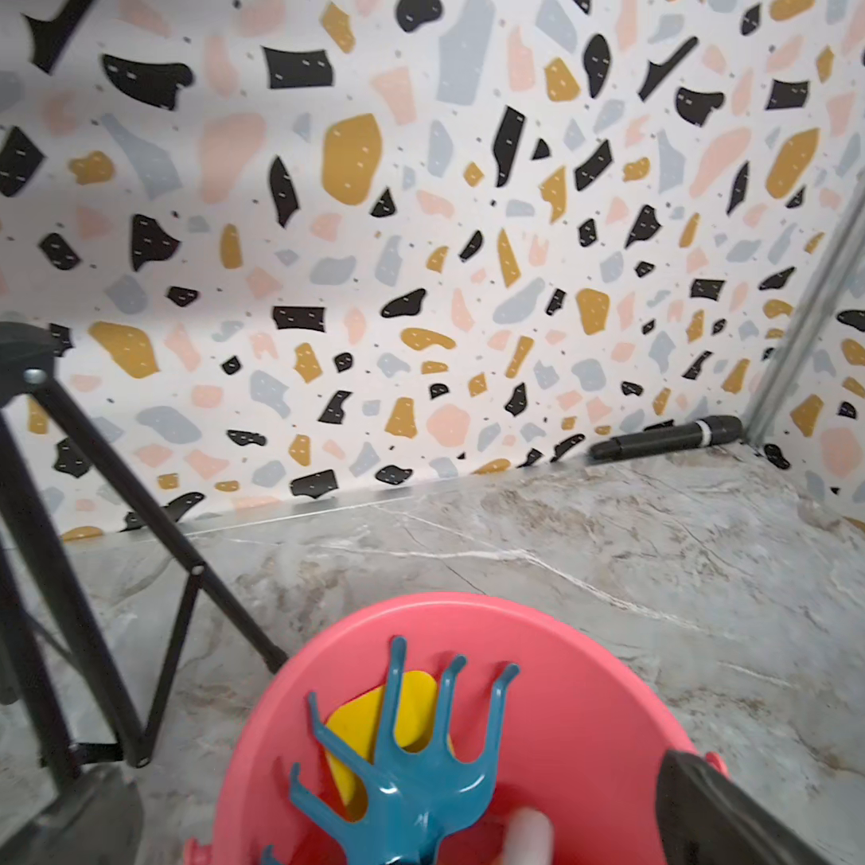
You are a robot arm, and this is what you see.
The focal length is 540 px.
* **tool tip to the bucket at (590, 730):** 9 inches.
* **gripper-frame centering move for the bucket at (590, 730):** Right: 4 inches and down: 6 inches.
